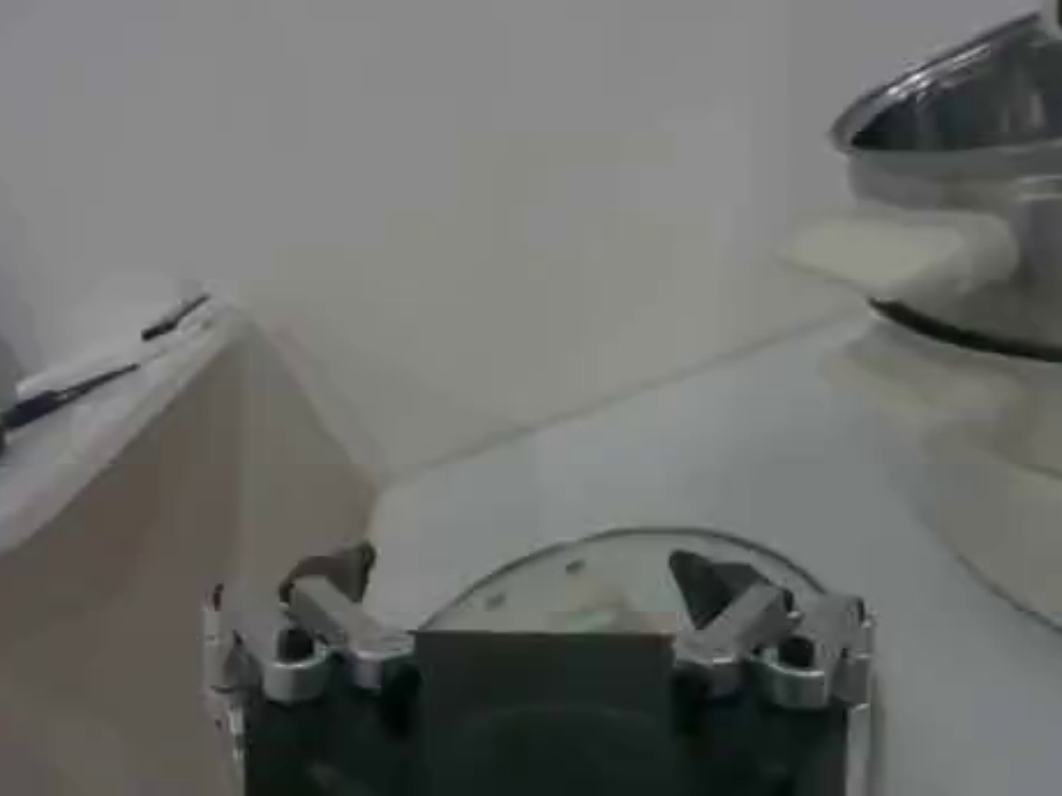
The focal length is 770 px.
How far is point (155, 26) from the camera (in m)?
0.602
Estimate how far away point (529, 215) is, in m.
0.640
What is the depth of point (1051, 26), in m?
0.377
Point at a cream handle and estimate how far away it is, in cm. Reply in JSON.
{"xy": [910, 254], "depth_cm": 25.7}
